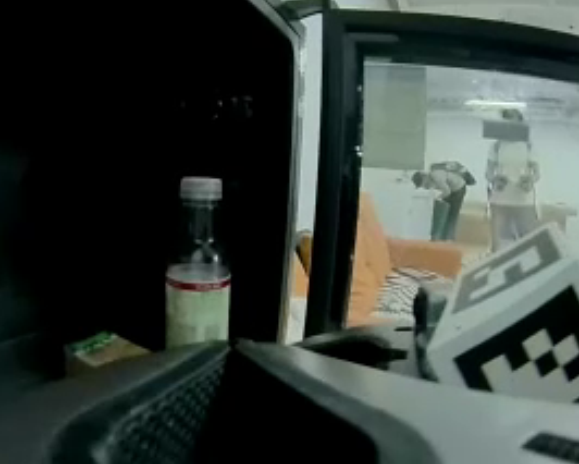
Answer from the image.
If you measured straight from the surface at column 414, row 157 to the surface at column 349, row 120 with a ruler, what would you get? I need it in millimeters. Reply in plain English.
82 mm or so.
depth of the surface at column 414, row 157
I need it in millimeters. Reply in plain English.
Its depth is about 332 mm.
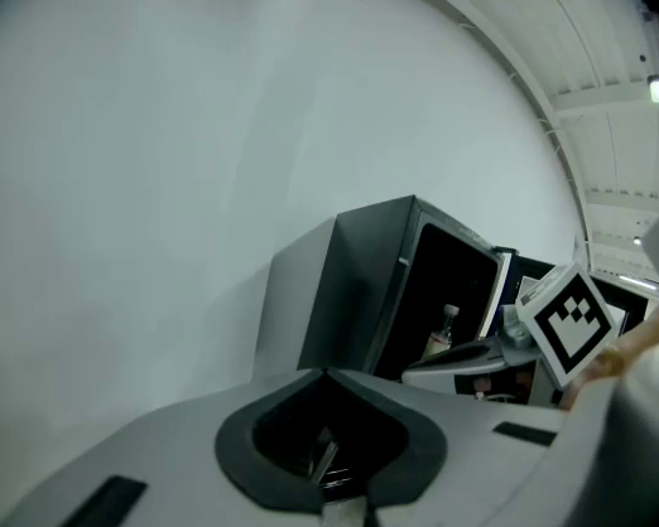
If you measured straight from the surface at column 472, row 375 to the surface at column 397, row 134 with a ruler, what would you get? I need it in millimeters. Reply in plain English.
788 mm or so.
depth of the surface at column 275, row 334
I need it in millimeters. Reply in plain English.
Its depth is about 624 mm.
